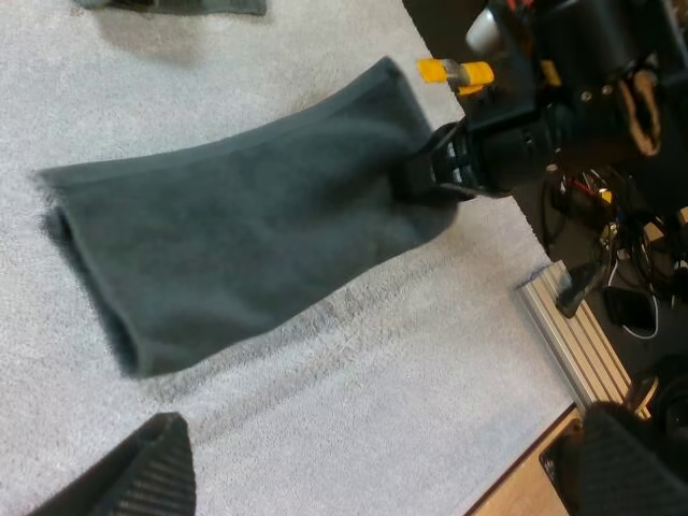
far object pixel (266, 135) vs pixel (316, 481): pixel (266, 135)
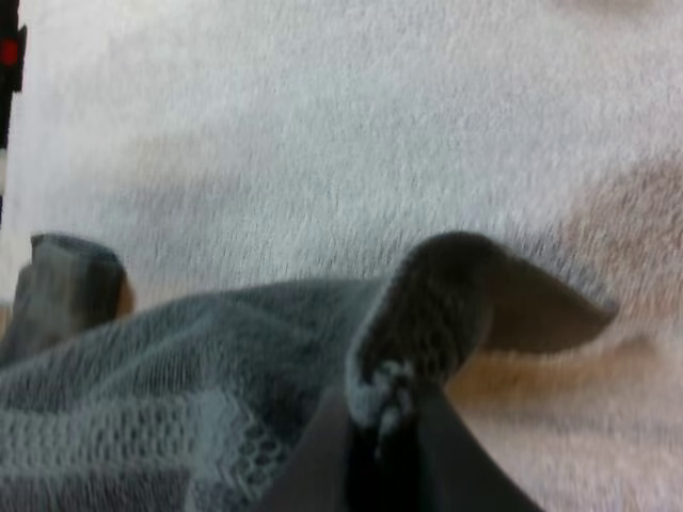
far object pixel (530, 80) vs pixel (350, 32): pixel (350, 32)
